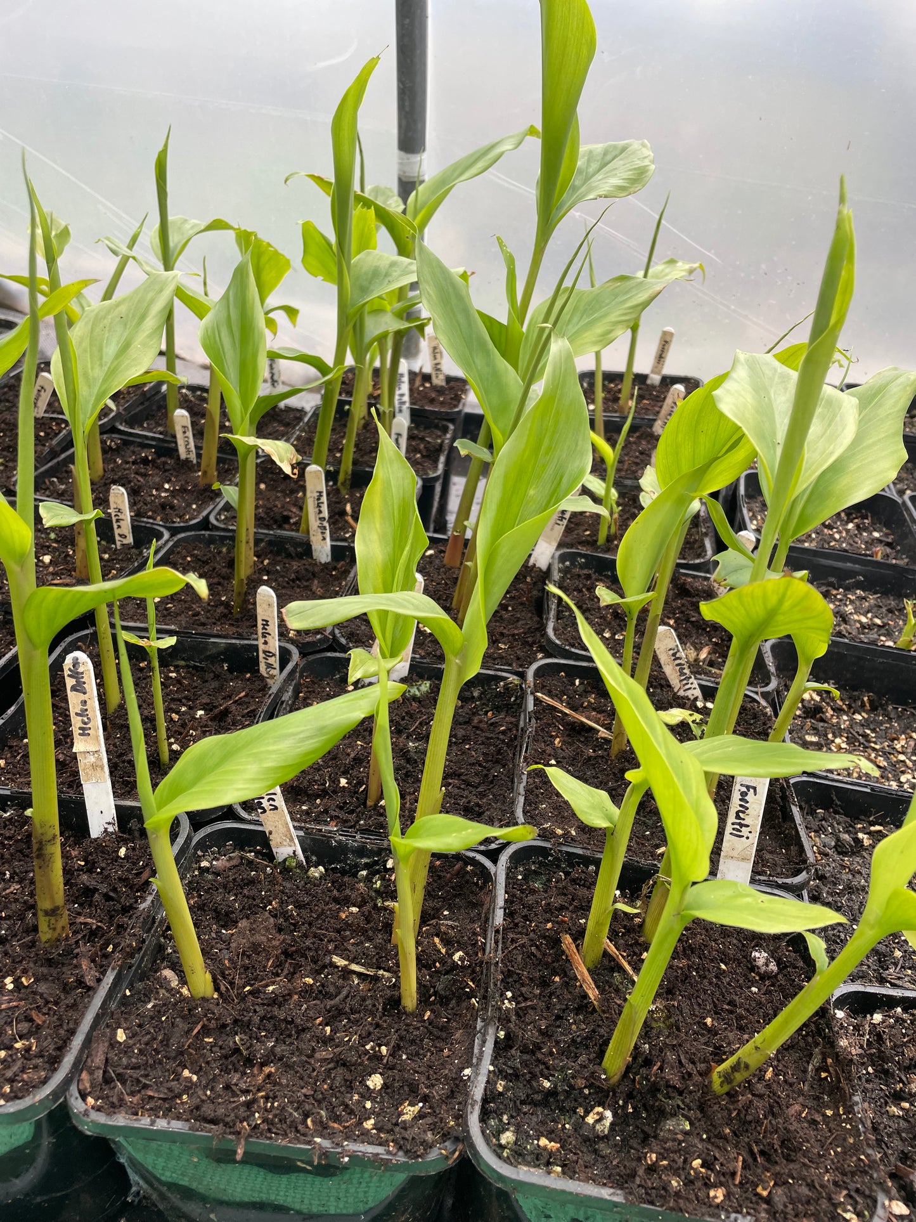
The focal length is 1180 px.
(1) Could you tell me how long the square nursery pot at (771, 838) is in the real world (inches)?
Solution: 5.9 in
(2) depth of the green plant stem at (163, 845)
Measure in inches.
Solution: 15.6 in
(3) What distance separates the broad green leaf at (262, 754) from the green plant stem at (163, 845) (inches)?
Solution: 2.2 in
